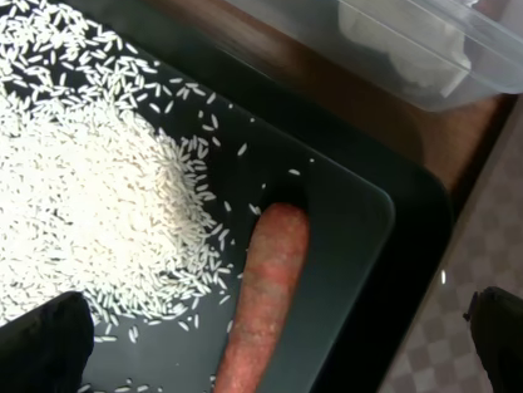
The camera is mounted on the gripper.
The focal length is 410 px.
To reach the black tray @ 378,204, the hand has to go right.
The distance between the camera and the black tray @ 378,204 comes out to 22 cm.
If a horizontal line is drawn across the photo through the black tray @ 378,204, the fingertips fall below it.
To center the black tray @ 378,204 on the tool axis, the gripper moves 5 cm right and 4 cm down.
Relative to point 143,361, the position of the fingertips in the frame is higher.
